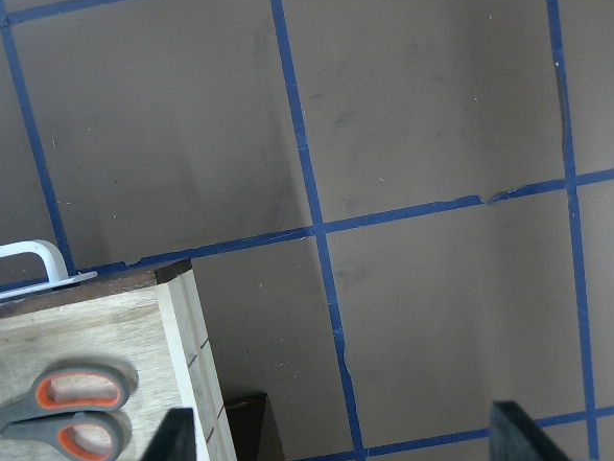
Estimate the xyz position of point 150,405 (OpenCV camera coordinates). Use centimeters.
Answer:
(-11.7, 13.1, 36.1)

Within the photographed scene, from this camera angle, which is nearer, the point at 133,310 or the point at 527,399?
the point at 133,310

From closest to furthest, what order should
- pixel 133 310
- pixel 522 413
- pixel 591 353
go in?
pixel 522 413 → pixel 133 310 → pixel 591 353

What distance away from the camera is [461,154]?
451 mm

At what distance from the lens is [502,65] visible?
0.438 meters

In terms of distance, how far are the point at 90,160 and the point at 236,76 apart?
0.157m

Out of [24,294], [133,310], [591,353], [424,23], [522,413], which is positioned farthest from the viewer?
[591,353]

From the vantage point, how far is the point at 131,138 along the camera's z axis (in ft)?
1.471

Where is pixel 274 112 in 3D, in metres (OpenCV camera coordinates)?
(-0.030, -0.108, 0.445)

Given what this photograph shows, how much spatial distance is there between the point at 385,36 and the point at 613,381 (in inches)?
15.97

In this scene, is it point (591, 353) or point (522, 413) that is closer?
point (522, 413)

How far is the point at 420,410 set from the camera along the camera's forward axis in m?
0.492

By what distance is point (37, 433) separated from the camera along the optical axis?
0.353m

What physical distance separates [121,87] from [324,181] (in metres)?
0.203

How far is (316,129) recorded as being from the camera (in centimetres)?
44.7

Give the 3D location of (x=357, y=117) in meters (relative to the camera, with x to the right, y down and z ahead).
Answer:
(0.046, -0.103, 0.445)

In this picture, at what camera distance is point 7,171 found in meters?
0.453

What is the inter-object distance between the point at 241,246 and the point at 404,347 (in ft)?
0.622

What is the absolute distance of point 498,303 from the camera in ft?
1.554

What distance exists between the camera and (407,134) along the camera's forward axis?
44.8cm

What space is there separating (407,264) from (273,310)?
5.45 inches

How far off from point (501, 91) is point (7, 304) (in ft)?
1.390

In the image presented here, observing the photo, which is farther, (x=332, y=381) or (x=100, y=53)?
(x=332, y=381)
